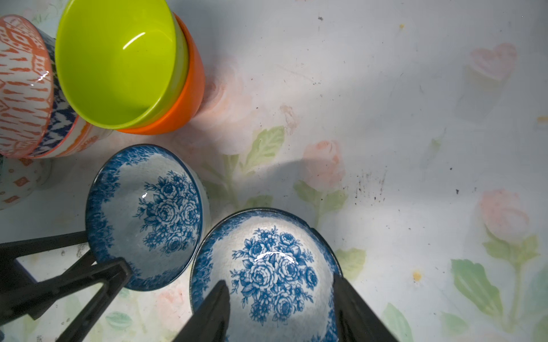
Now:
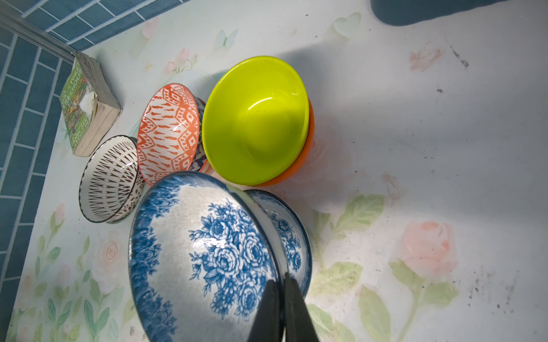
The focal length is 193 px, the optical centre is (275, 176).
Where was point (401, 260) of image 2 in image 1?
[303, 181]
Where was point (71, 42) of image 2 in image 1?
out of view
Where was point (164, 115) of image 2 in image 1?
[14, 67]
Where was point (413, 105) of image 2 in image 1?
[300, 35]
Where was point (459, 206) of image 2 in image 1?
[342, 122]
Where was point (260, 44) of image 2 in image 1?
out of view
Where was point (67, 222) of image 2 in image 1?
out of view
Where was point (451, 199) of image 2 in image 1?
[336, 117]
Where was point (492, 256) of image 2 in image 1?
[369, 159]
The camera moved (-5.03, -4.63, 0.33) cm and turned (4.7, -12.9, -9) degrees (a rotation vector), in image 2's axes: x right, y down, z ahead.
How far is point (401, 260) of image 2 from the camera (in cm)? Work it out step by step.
In image 1: (303, 181)
Lens distortion: small, but non-square pixels can throw off triangulation
Depth: about 18.4 cm
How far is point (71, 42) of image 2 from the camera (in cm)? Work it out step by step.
In image 1: out of view, so can't triangulate
Depth: about 54.9 cm
